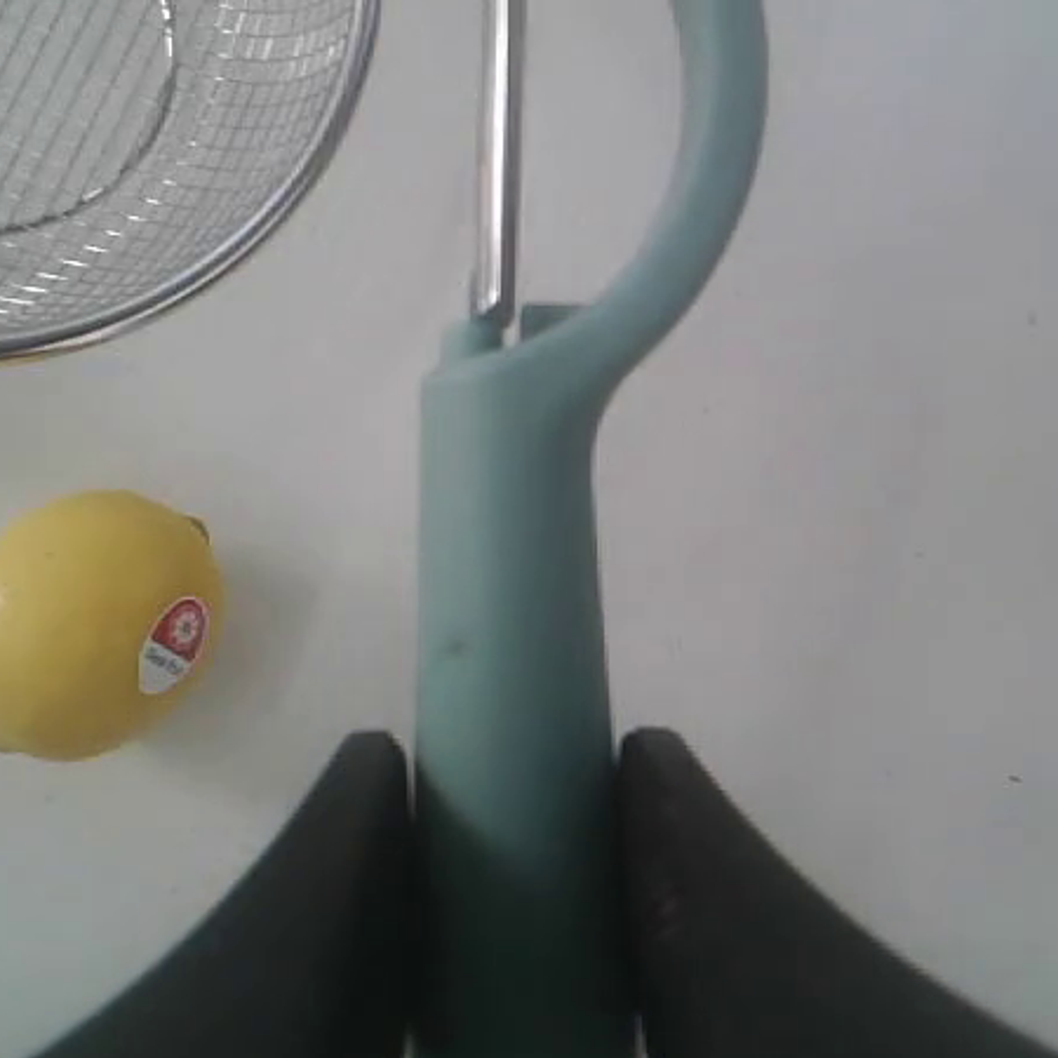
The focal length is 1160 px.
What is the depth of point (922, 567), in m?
0.37
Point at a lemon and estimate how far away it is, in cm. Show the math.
Location: (76, 633)
Edge pixels: (33, 511), (134, 734)
Size in the image = sqrt((134 - 33)^2 + (734 - 511)^2) = 245 px
True size ≈ 5.6 cm
Depth = focal length * true size / size in the image = 1160 * 5.6 / 245 = 26.5 cm
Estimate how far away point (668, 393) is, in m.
0.35
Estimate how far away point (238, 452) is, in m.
0.32
